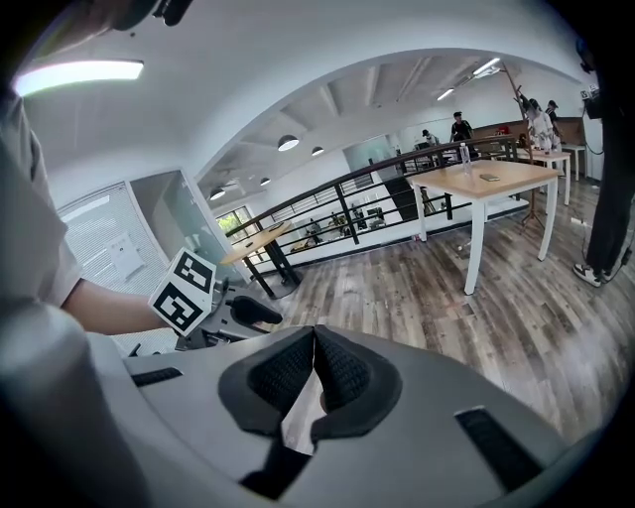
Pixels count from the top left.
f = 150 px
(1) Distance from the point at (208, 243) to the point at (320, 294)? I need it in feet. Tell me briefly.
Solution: Close to 7.2 ft.
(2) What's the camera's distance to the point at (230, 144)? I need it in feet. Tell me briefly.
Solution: Its depth is about 5.7 ft.
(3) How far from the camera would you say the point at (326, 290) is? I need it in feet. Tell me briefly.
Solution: It's roughly 5.2 ft from the lens.
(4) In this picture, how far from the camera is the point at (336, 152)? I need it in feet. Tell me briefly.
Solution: I'd estimate 20.1 ft.
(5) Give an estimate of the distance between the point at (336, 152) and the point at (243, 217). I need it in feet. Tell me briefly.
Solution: I'd say 18.2 ft.
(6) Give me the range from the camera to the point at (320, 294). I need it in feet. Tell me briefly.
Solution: It's 5.2 ft away.
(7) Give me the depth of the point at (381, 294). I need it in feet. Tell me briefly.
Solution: That's 4.0 ft.
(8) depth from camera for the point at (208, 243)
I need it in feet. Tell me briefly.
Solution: It's roughly 7.7 ft from the lens.
